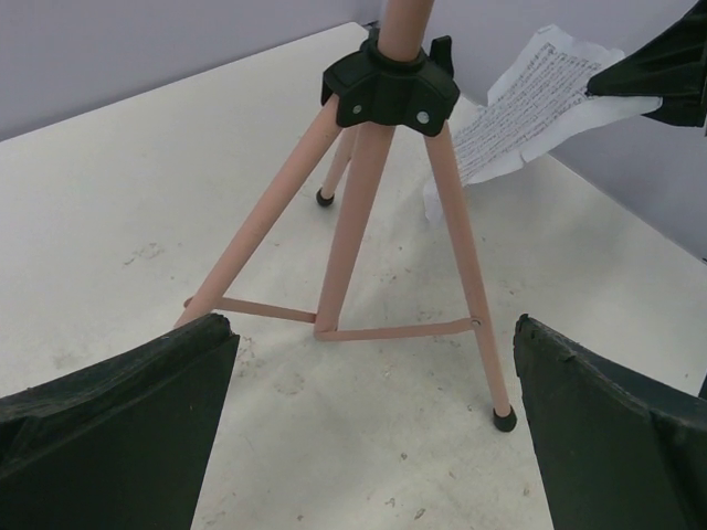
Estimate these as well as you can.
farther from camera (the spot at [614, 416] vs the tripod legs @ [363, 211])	The tripod legs @ [363, 211]
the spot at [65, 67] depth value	521 millimeters
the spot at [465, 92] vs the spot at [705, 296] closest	The spot at [705, 296]
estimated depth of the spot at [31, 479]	70 millimeters
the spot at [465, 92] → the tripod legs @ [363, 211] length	523 millimeters
